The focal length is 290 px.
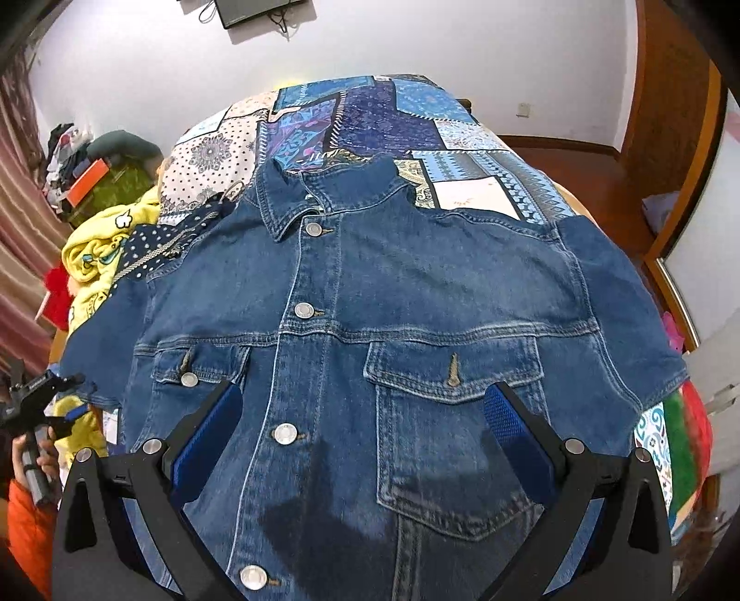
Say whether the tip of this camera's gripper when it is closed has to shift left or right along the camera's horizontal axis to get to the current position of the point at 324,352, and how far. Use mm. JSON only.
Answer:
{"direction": "left", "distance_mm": 28}

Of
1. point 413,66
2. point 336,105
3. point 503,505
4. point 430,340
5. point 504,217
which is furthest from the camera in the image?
point 413,66

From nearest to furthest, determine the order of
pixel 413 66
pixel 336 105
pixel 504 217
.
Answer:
pixel 504 217
pixel 336 105
pixel 413 66

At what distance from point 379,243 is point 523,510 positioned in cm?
25.3

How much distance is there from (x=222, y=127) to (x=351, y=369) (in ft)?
2.129

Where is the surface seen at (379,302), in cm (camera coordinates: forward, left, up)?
(24.1, -1.6, 0.3)

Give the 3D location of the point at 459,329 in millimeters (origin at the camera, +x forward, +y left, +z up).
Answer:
(216, -79, -19)

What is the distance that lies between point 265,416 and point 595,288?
0.292 metres

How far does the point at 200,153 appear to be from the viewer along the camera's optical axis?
50.3 centimetres

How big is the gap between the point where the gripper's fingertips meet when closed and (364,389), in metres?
0.070

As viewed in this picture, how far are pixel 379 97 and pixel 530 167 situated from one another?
0.353 m

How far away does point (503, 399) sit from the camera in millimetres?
93

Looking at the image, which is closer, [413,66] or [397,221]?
[397,221]

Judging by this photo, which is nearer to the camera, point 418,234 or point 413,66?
point 418,234

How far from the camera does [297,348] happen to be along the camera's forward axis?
216mm

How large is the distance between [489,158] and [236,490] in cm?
54.1

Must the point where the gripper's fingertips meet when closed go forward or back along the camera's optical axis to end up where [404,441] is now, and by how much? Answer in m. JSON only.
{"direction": "forward", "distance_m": 0.037}

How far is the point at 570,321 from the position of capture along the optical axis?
0.193 meters

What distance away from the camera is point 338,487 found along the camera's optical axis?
0.472 ft

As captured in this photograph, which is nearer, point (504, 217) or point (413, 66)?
point (504, 217)

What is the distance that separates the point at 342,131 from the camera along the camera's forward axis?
1.464 ft

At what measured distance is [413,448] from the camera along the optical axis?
0.162 meters

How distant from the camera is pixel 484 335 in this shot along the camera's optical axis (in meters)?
0.208

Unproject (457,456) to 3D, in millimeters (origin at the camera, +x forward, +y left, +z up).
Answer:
(153, -61, -94)

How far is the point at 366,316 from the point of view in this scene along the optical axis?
23.4 centimetres

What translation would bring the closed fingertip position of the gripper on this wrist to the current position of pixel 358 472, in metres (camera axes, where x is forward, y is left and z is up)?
(0.023, 0.003, -0.065)
